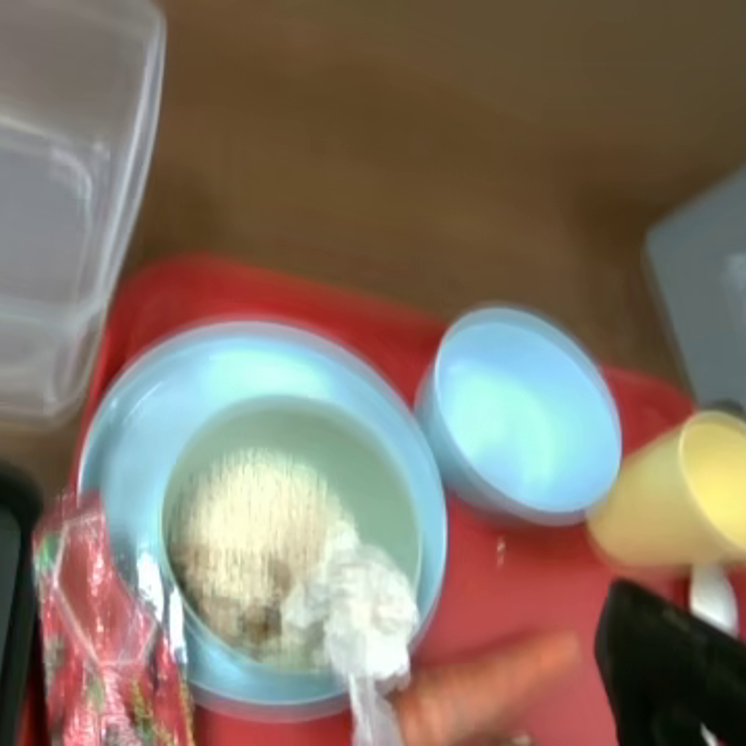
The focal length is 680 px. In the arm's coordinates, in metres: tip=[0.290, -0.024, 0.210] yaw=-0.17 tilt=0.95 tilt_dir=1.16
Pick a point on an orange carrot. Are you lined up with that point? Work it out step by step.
Orange carrot: at (463, 701)
Going straight down, the gripper lands at: (114, 668)
Error right in the picture ≈ 0.151 m
Error up in the picture ≈ -0.011 m
Picture right, in the arm's axes = (cos(yaw), sin(yaw)) = (cos(-0.17), sin(-0.17)) = (0.986, -0.169)
Picture up, in the arm's axes = (-sin(yaw), cos(yaw)) = (0.169, 0.986)
Move = error right · picture right + error up · picture up = 0.151 · (0.986, -0.169) + (-0.011) · (0.169, 0.986) = (0.147, -0.036) m
New position = tip + move = (0.290, -0.024) + (0.147, -0.036) = (0.437, -0.060) m
Distance to move = √(0.147² + (-0.036)²) = 0.151 m
Lined up (within 0.02 m)? 0.151 ≥ 0.02, so no
